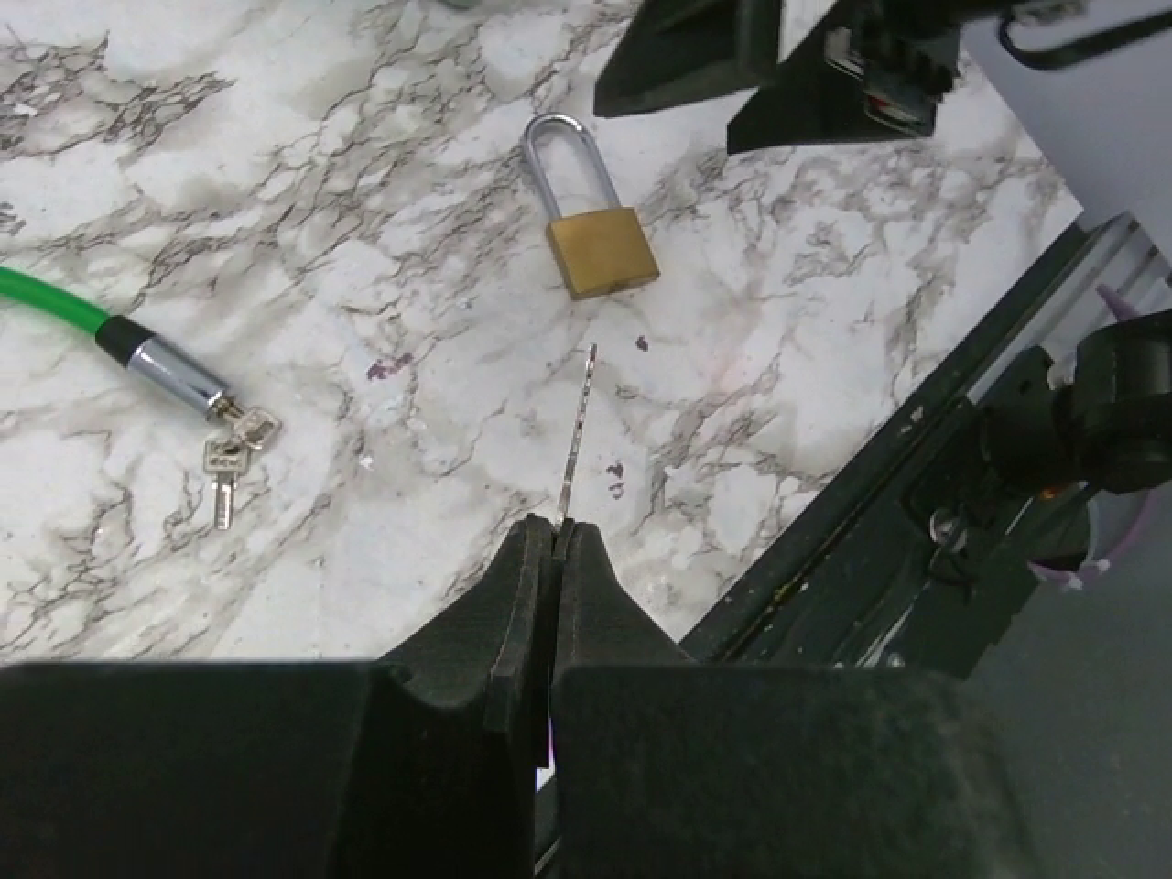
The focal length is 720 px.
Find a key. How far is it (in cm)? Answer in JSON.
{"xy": [226, 453], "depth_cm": 32.4}
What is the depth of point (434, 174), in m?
0.398
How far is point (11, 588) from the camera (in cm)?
28.5
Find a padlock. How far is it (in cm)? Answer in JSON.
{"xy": [605, 255], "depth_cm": 40.6}
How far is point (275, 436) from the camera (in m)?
0.335
